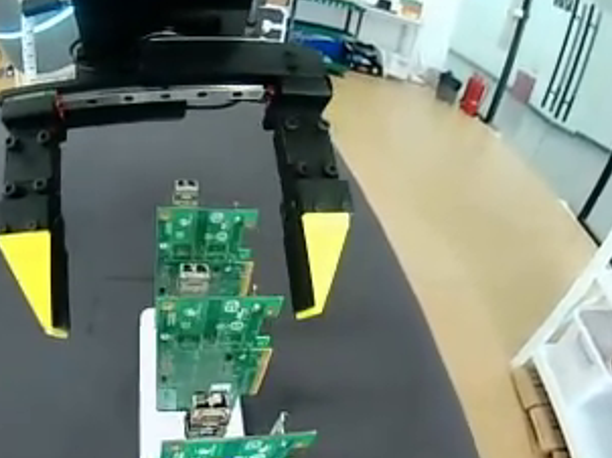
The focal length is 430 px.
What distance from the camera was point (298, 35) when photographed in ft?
11.641

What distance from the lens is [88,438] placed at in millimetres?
255

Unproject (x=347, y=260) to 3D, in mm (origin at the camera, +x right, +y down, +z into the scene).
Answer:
(48, 35, 496)

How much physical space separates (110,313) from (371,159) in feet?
7.439

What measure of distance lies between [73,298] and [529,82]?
172.27 inches

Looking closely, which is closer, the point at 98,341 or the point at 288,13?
the point at 98,341

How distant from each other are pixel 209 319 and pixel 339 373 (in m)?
0.190

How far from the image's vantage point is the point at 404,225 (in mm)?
2019

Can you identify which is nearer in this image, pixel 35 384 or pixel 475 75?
pixel 35 384

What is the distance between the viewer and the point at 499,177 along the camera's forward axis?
292.2 centimetres

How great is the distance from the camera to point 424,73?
4458 mm

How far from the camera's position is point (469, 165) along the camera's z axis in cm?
289.9

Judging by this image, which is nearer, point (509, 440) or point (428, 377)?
point (428, 377)

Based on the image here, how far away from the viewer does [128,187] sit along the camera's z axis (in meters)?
0.513

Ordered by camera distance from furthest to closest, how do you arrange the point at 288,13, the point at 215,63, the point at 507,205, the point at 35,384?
the point at 288,13
the point at 507,205
the point at 35,384
the point at 215,63

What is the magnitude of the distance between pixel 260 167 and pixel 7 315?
1.310 ft

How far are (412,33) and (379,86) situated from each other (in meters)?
0.969

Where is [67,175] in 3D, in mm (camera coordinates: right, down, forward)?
(-309, -83, 508)

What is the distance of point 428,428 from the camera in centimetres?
34.3

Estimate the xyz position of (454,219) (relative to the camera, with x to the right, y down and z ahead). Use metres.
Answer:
(0.804, -0.075, 2.217)

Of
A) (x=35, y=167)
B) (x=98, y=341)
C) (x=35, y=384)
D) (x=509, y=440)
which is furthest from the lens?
(x=509, y=440)

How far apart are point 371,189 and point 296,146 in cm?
207.3

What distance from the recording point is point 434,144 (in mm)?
2999
